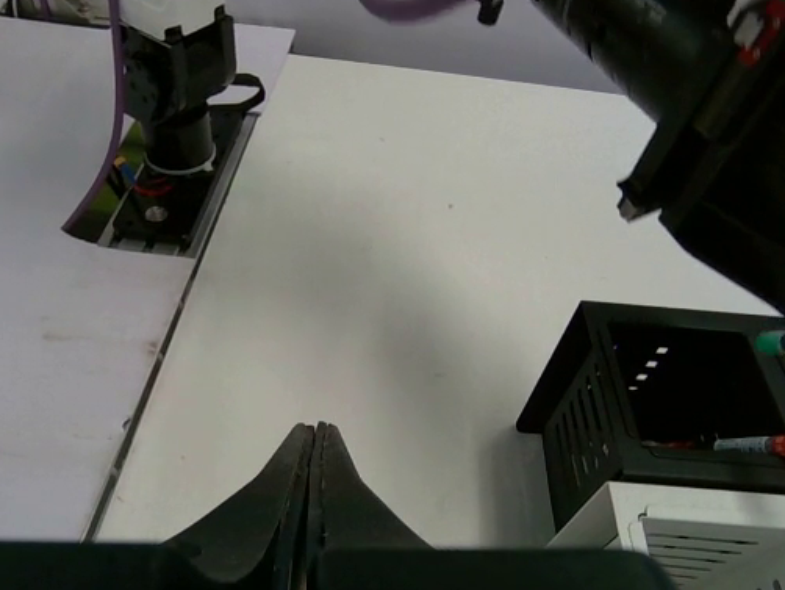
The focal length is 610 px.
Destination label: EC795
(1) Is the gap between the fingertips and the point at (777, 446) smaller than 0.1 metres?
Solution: no
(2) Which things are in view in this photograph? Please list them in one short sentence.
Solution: The view contains a pale work surface, dark gripper fingers, parts of black robotic equipment, a purple cable, a black slotted box with pens or markers, and a white slotted object.
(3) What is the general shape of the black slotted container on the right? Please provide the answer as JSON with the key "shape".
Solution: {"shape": "box"}
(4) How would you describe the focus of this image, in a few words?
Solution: Slightly soft, with mild blur.
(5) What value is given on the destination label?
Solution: The destination label gives the value EC795.
